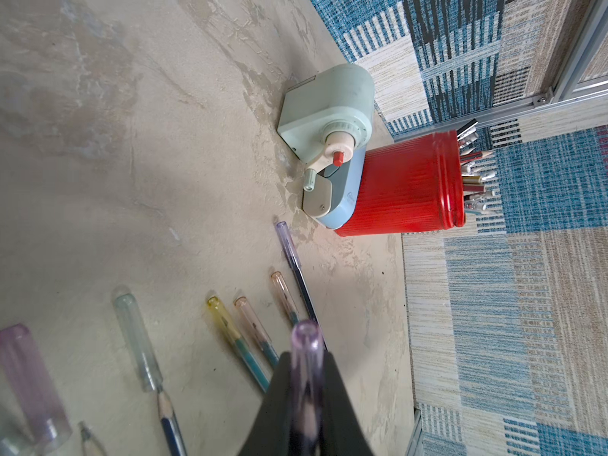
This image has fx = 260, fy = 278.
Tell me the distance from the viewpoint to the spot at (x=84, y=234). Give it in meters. 0.120 m.
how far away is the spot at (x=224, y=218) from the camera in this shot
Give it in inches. 7.4 in.
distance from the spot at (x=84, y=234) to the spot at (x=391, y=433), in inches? 21.1 in.
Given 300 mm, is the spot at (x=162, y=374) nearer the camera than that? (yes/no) Yes.
